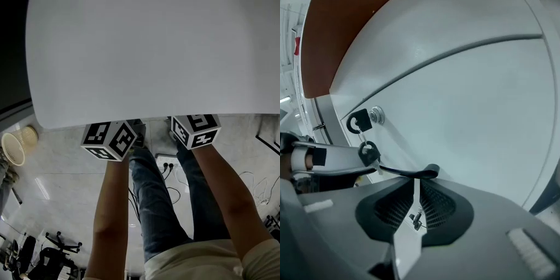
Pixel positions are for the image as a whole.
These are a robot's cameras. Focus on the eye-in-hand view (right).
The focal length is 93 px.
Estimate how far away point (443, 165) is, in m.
0.08
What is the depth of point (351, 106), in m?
0.12
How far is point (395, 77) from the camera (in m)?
0.07
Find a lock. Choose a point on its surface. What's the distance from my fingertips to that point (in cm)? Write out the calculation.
Where the fingertips would meet: pixel (412, 175), depth ≈ 10.7 cm
Lock: pixel (376, 115), depth ≈ 9.6 cm
Forward = object depth − fingertip depth = 9.6 − 10.7 = -1.1 cm
Right of the fingertips ≈ -3.8 cm
Down from the fingertips ≈ -7.1 cm
Straight-line distance = √(forward² + right² + down²) = √((-1.1)² + (-3.8)² + (-7.1)²) = 8.1 cm
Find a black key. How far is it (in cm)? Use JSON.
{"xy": [357, 121], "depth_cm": 9.1}
